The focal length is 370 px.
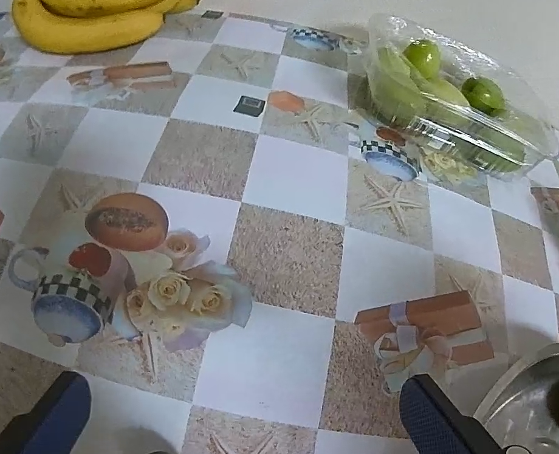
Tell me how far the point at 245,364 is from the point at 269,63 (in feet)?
0.863

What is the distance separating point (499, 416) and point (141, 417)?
0.216 meters

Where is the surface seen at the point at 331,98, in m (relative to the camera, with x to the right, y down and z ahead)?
(0.046, -0.112, 0.309)

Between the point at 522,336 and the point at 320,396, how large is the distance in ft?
0.538

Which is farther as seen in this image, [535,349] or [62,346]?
[535,349]

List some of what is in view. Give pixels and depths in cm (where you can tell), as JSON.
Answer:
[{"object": "patterned tablecloth", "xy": [284, 178], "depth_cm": 24.9}, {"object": "clear plastic tray", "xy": [479, 135]}]

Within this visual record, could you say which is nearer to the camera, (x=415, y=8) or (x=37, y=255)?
(x=37, y=255)

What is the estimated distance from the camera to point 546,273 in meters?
0.261

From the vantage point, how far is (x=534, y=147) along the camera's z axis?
0.264 meters

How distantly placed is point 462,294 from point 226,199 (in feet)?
0.558

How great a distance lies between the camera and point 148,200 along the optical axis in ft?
0.732

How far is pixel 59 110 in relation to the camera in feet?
0.830

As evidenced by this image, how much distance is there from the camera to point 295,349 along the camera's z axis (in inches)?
7.57

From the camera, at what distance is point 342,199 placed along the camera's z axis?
0.249m

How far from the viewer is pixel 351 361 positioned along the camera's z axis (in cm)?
19.4

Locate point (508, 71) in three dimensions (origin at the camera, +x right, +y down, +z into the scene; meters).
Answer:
(0.252, -0.174, 0.327)

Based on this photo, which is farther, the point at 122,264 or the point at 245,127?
the point at 245,127

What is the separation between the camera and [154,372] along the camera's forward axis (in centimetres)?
17.3
